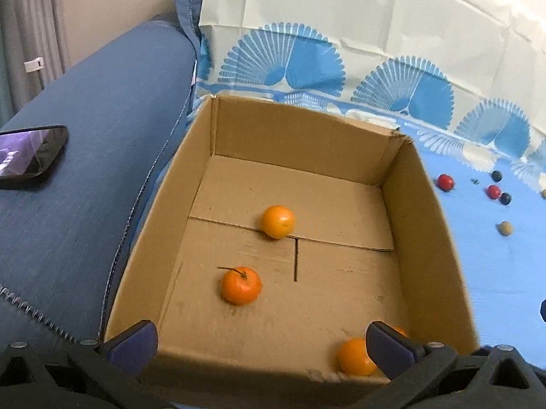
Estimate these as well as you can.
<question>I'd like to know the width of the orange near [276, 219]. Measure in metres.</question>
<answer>0.039 metres</answer>
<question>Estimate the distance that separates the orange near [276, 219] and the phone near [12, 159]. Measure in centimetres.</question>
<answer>28.9 centimetres</answer>
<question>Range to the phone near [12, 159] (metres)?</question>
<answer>0.210 metres</answer>
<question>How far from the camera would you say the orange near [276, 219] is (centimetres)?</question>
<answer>37.1 centimetres</answer>
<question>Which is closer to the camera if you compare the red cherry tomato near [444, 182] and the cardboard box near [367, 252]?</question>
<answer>The cardboard box</answer>
